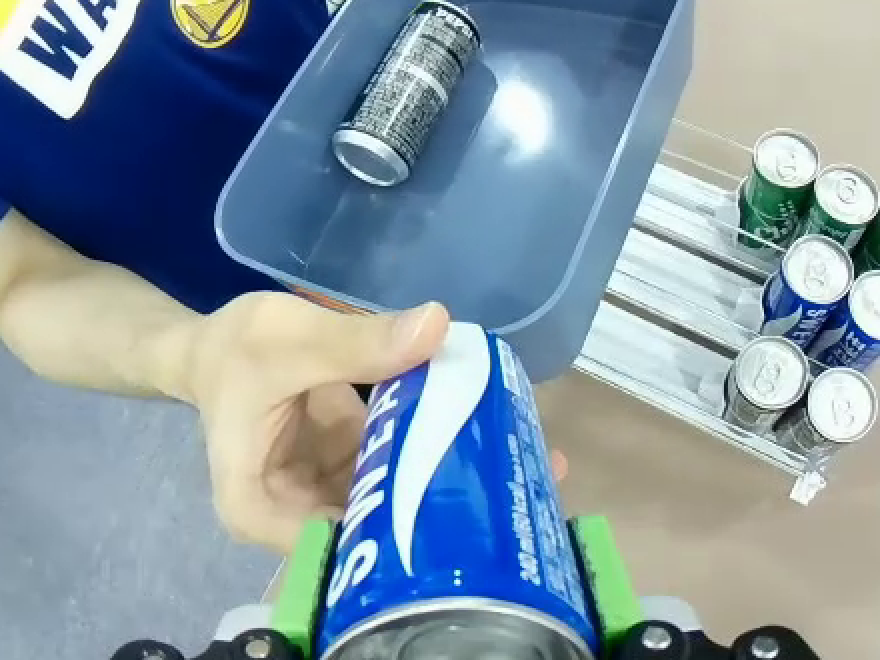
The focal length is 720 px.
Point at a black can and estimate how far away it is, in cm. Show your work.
Position in the image: (411, 89)
Edge pixels: (375, 74), (443, 112)
Size in pixels = √((443 − 375)² + (112 − 74)²) = 78 px
Physical size ≈ 5.2 cm
Depth = focal length × physical size ÷ size in pixels = 720 × 5.2 ÷ 78 = 48.0 cm
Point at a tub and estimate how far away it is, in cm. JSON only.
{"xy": [607, 227], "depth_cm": 35.4}
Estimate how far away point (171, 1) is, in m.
0.435
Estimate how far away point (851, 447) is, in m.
0.545
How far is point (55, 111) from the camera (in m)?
0.397
